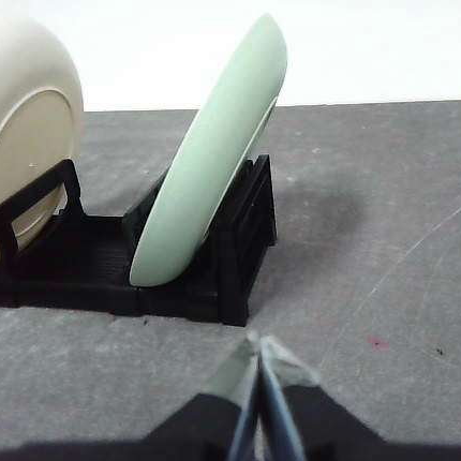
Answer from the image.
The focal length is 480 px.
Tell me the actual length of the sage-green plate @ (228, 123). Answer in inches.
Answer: 6.8 inches
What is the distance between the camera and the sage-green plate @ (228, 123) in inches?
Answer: 9.6 inches
